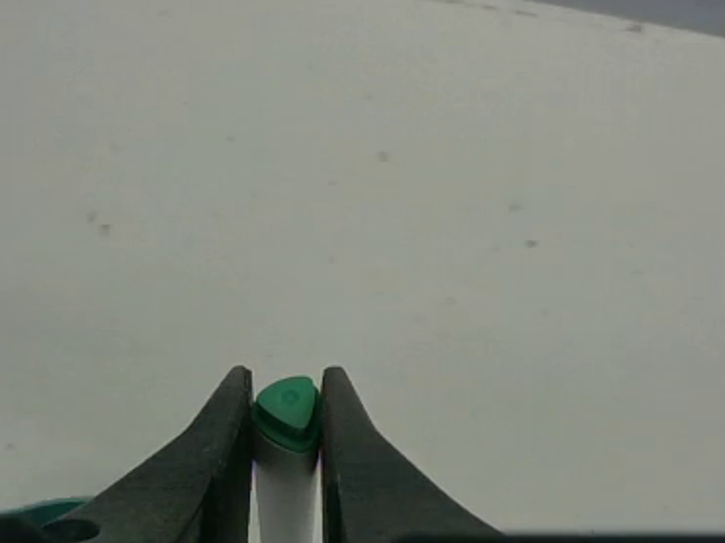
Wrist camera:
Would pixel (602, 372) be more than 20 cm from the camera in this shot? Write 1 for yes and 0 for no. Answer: 1
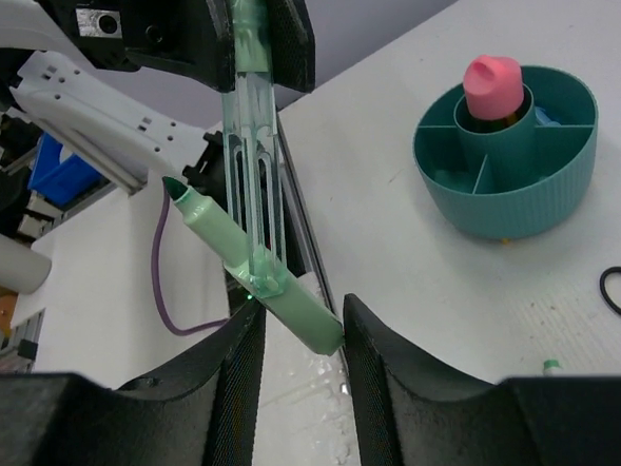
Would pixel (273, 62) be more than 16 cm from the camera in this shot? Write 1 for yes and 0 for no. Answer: 0
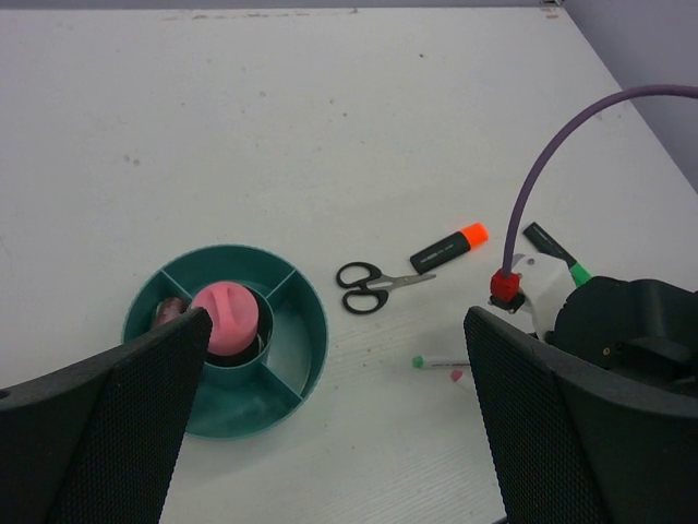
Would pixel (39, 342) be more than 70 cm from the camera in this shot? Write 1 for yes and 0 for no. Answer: 0
